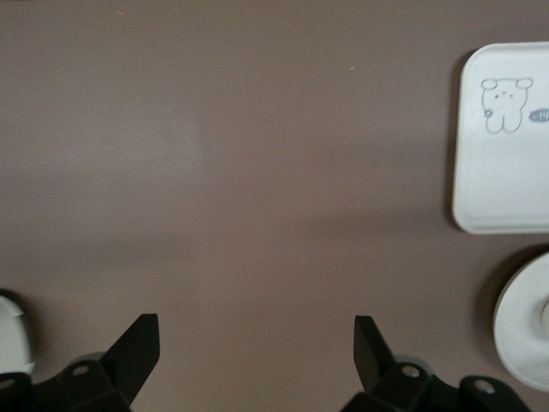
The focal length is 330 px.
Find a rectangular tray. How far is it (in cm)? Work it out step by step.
Pixel: (502, 152)
Edge pixels: (500, 44), (500, 233)
Apparent span = 233 - 44 = 189 px
Actual span: about 22.4 cm
Distance from the camera = focal length * actual span / apparent span = 330 * 22.4 / 189 = 39.1 cm
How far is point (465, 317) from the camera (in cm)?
43.8
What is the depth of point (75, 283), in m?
0.431
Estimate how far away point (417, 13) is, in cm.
37.7
